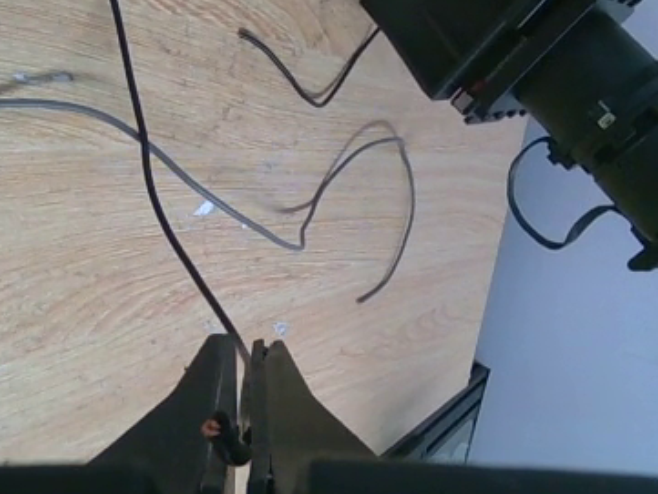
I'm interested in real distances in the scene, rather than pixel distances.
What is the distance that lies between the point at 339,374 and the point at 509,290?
1.382 ft

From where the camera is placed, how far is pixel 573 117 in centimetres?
35.1

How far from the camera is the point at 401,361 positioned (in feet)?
2.065

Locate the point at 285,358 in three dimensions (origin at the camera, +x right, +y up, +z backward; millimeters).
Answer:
(-8, -20, -127)

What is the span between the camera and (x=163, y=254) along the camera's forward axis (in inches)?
12.33

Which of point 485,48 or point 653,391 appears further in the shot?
point 653,391

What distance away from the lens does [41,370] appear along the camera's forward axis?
26.3 centimetres

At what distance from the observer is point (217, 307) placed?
0.348m

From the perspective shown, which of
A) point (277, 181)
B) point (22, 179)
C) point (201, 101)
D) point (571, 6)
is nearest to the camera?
point (22, 179)

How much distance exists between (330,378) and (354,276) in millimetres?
75

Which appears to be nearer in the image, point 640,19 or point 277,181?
point 277,181

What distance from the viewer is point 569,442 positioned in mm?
871

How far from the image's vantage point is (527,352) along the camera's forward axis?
88.2 centimetres

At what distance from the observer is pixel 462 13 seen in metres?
0.376

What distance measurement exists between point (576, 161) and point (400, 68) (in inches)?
6.17

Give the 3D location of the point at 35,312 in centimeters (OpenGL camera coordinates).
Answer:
(-10.9, -2.4, -25.5)

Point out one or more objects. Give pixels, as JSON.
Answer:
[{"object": "black wire", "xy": [137, 108]}]

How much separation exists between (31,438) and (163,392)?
78mm
